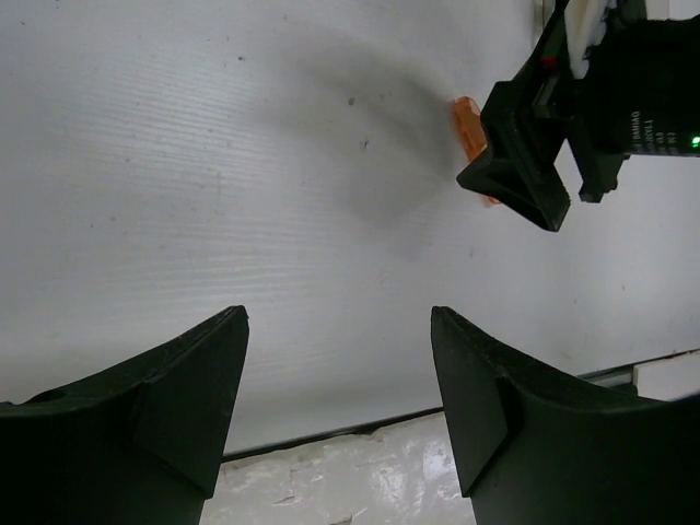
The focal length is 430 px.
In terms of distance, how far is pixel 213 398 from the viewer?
4.50 inches

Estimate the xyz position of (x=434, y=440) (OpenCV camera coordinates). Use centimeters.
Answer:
(6.0, 12.6, 31.4)

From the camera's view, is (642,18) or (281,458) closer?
(642,18)

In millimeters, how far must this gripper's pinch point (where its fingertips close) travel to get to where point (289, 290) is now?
105

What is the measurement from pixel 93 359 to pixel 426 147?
236mm

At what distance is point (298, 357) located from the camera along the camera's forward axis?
0.254 m

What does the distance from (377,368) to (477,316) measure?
9.8cm

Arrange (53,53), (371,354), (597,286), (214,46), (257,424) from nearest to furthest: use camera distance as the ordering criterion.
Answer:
(53,53) → (214,46) → (257,424) → (371,354) → (597,286)

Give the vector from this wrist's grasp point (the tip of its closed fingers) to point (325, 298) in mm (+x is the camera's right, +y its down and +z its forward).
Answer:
(-11, 2, 113)

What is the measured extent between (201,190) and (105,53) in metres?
0.074

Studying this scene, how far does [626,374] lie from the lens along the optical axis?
1.520 feet

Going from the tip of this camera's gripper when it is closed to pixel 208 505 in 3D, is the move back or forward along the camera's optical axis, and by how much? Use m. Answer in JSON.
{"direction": "back", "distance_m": 0.040}

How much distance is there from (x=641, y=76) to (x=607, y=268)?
0.993ft

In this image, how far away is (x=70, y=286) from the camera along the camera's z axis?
19.2 centimetres

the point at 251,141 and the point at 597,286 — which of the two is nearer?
the point at 251,141

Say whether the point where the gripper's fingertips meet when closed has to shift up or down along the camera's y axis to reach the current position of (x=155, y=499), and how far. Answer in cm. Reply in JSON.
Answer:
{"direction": "down", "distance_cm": 2.8}

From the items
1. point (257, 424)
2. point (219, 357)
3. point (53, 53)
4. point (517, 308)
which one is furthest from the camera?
point (517, 308)

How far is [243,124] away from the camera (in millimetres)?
230

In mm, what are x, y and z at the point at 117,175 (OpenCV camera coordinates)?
(-111, -44, 200)

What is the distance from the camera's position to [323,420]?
0.266m

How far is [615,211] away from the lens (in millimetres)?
435

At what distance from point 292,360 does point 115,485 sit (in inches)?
7.29

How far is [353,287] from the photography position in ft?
0.894

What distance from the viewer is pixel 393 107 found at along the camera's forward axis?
282 millimetres

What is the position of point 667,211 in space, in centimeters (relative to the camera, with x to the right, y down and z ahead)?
(36.9, -6.7, 49.6)

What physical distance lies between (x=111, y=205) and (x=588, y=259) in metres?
0.405

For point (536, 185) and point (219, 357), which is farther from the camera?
point (536, 185)
